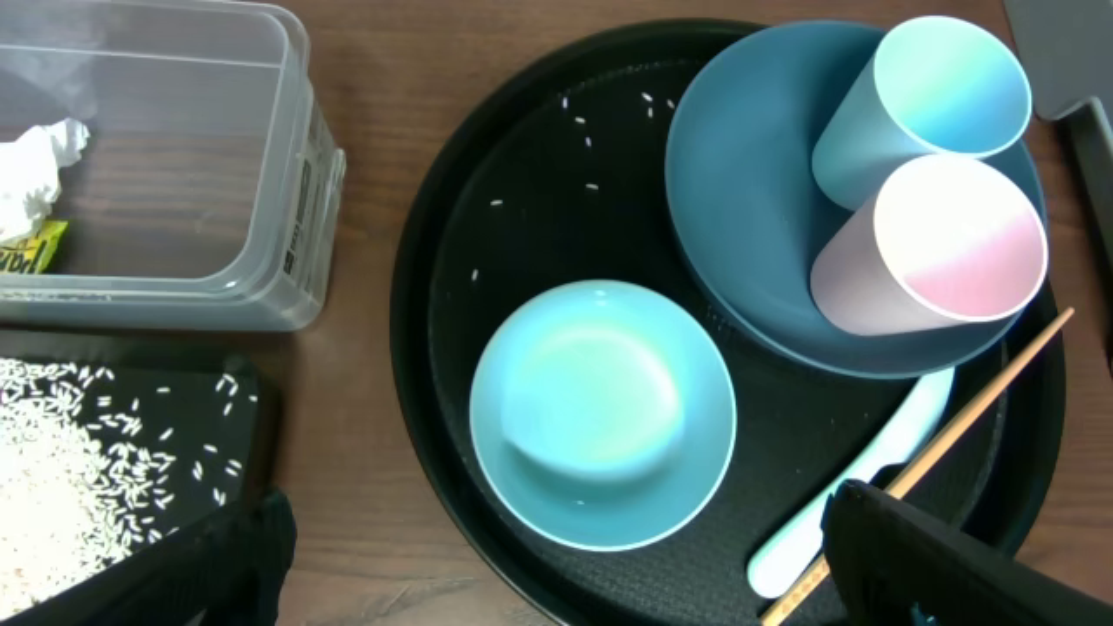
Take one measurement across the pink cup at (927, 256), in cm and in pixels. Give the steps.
Real size ~ 7.5 cm
Edges: (915, 159), (937, 328)
Size in the image = sqrt((937 - 915)**2 + (328 - 159)**2) = 170 px
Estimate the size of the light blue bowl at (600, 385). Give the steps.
Real size ~ 11.9 cm
Edges: (602, 280), (602, 550)
Size in the image = 550 - 280 = 270 px
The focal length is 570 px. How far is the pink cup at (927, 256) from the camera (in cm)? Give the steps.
Distance from the camera = focal length * real size / size in the image = 570 * 7.5 / 170 = 25.1 cm
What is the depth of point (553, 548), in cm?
27.7
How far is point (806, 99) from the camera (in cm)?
33.9
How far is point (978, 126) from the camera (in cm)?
27.2
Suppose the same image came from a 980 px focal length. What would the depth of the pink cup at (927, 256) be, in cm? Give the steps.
Distance from the camera = focal length * real size / size in the image = 980 * 7.5 / 170 = 43.2 cm
